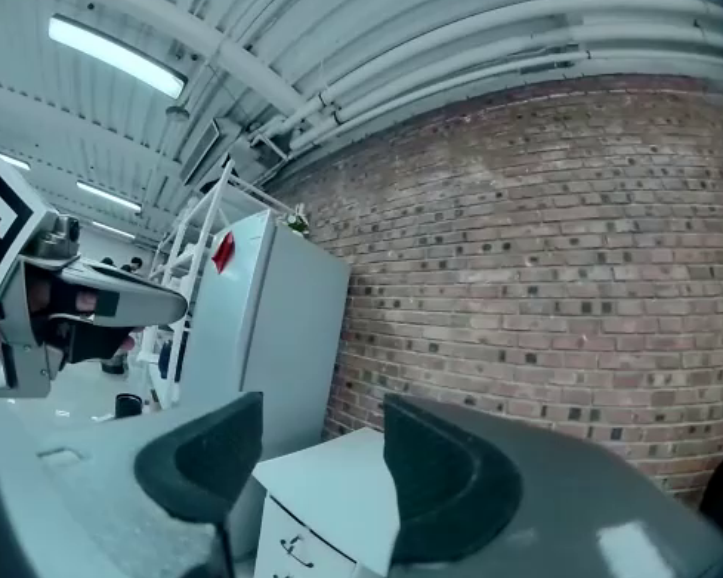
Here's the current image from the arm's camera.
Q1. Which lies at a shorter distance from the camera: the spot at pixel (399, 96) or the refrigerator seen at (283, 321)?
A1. the refrigerator seen at (283, 321)

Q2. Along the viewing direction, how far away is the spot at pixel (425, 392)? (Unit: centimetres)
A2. 89.5 cm

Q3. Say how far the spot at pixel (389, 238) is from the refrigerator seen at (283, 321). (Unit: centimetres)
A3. 71.8 cm

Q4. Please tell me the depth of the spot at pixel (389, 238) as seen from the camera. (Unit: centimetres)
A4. 120.4 cm

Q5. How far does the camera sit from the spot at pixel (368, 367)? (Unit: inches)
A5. 41.8 in

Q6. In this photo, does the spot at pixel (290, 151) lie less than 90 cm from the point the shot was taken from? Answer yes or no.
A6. no

